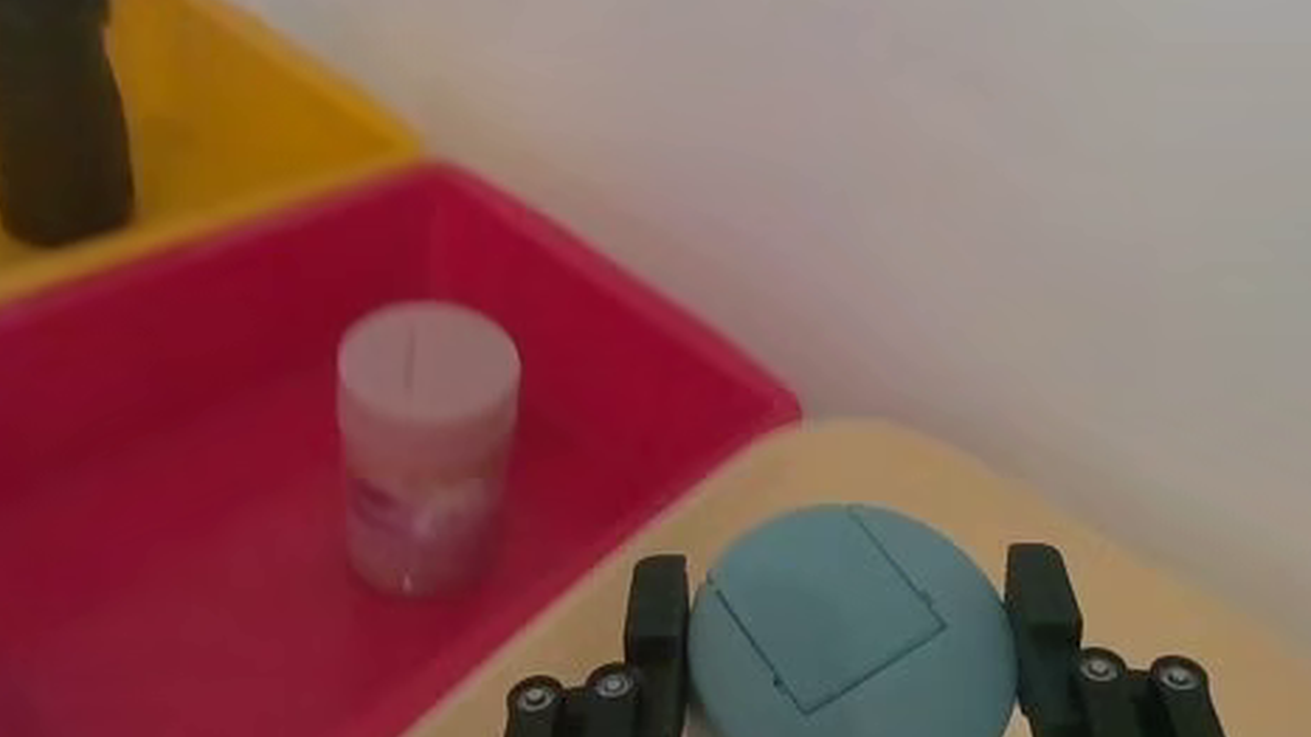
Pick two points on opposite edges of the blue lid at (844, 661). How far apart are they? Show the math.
True size ≈ 4.5 cm
Opposite edges: (693, 667), (1011, 656)
Apparent size = √((1011 - 693)² + (667 - 656)²) = 318 px
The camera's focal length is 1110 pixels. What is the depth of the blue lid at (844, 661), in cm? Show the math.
Distance = focal length · true size / apparent size = 1110 · 4.5 / 318 = 15.7 cm
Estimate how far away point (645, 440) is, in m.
0.41
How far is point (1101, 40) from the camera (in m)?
0.34
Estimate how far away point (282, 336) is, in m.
0.39
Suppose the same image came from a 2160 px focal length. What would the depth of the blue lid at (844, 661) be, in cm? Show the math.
Distance = focal length · true size / apparent size = 2160 · 4.5 / 318 = 30.6 cm
